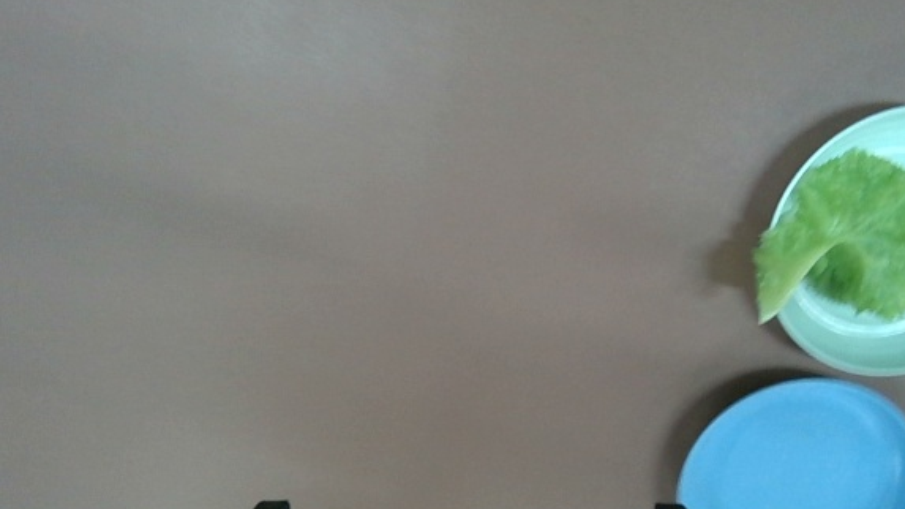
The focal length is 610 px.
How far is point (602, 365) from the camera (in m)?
0.502
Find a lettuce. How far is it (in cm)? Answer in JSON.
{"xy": [864, 228], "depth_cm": 44.1}
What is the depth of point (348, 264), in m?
0.484
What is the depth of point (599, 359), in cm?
50.1
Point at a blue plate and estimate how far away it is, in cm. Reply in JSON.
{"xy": [801, 484], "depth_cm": 52.0}
